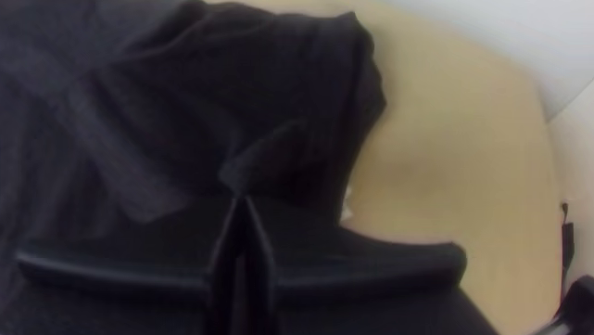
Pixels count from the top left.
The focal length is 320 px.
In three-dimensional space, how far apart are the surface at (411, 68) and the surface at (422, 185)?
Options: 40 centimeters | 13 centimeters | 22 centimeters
13 centimeters
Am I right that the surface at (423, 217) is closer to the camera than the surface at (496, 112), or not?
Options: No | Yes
Yes
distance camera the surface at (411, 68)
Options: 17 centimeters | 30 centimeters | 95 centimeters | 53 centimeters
30 centimeters
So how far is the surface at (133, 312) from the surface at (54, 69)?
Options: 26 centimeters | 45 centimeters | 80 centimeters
26 centimeters
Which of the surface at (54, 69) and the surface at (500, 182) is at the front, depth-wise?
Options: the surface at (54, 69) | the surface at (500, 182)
the surface at (54, 69)
